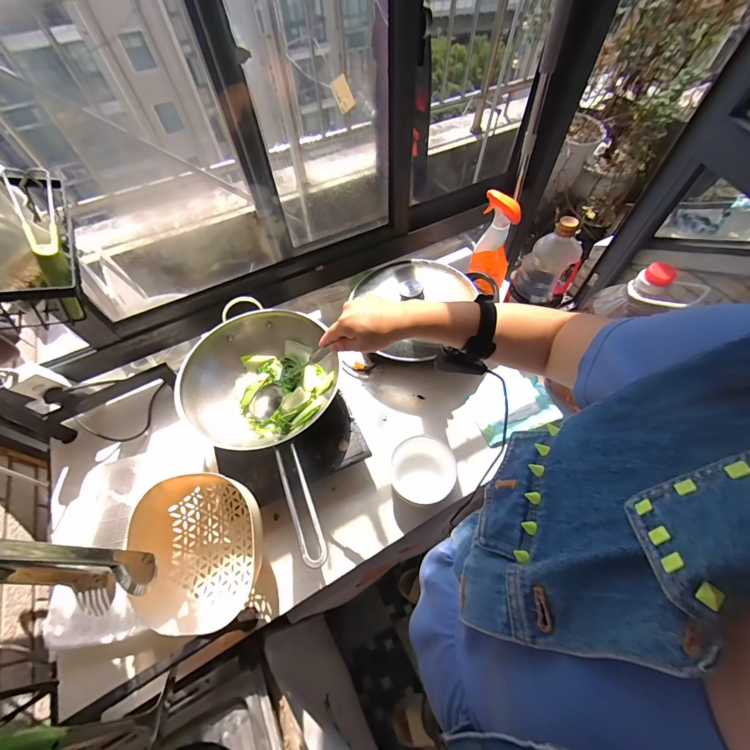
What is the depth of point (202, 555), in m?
0.493
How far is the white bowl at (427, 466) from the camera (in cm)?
65.8
